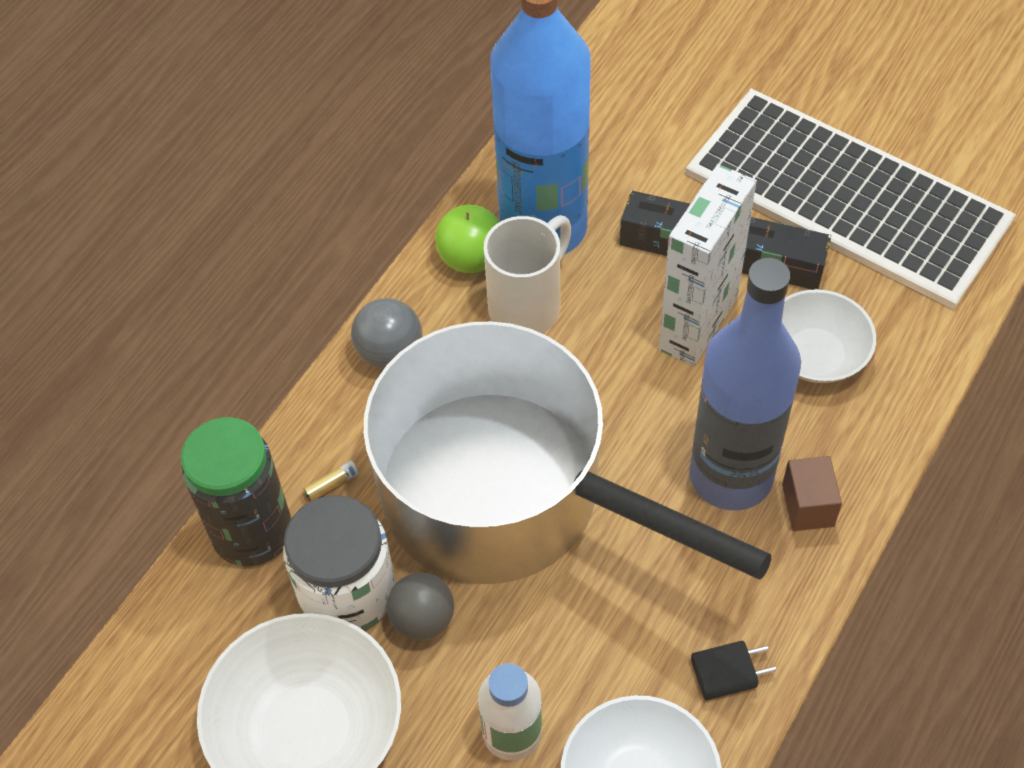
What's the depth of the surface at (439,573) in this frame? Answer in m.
About 1.34 metres
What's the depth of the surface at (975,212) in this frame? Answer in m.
About 1.52 metres
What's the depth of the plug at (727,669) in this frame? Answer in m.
About 1.27 metres
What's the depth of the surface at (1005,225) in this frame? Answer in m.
About 1.51 metres
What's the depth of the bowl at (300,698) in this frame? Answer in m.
About 1.28 metres
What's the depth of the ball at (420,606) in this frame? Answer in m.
About 1.27 metres
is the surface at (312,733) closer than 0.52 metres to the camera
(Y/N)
N
